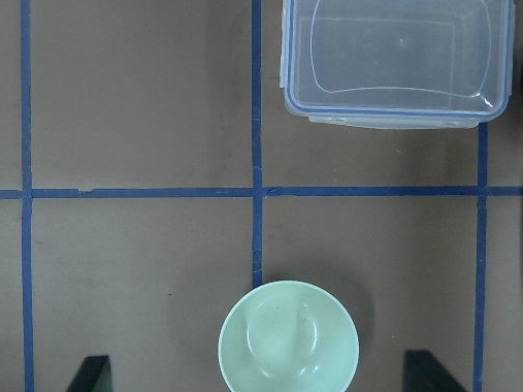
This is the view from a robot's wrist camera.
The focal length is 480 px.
sideways alignment to the green bowl at <289, 340> (millimetres) ... 61 to the right
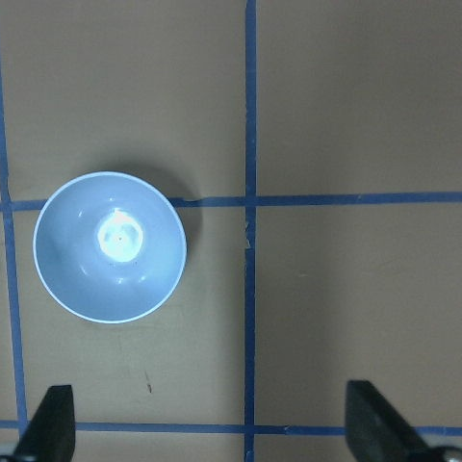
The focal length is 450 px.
sideways alignment to the blue bowl at <110, 241> (millimetres) ... 75 to the left
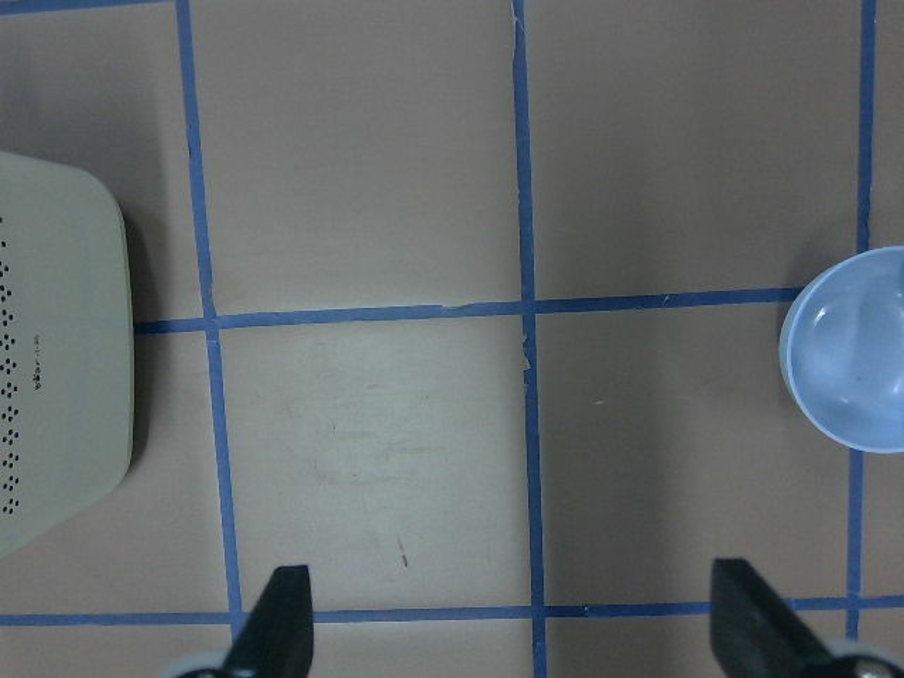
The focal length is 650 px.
sideways alignment to the blue bowl at <842, 331> (millimetres) ... 262 to the right
